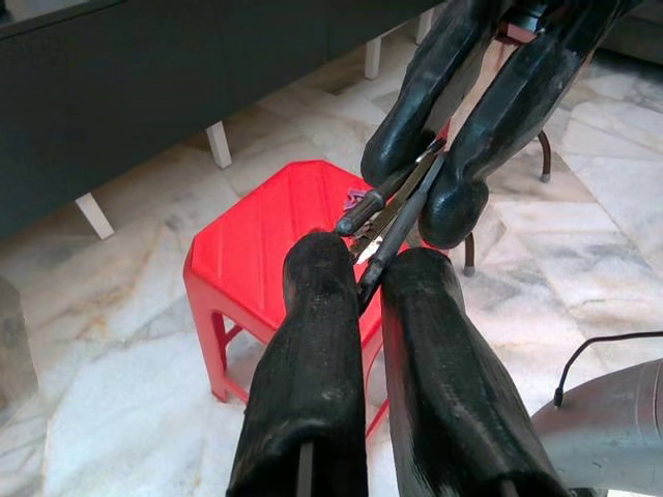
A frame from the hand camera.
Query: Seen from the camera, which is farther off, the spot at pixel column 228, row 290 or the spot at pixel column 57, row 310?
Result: The spot at pixel column 57, row 310.
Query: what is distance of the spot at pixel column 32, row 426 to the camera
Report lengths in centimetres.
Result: 81.4 centimeters.
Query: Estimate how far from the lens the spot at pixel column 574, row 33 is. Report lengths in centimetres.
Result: 11.8 centimeters.
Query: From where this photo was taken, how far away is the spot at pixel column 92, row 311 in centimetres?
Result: 97.3 centimeters.
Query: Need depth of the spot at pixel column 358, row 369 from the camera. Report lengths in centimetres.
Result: 6.5 centimeters.
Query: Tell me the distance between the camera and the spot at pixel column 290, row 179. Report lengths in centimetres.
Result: 61.6 centimeters.
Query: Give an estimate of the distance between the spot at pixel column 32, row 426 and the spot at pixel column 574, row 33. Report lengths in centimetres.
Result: 103.9 centimeters.
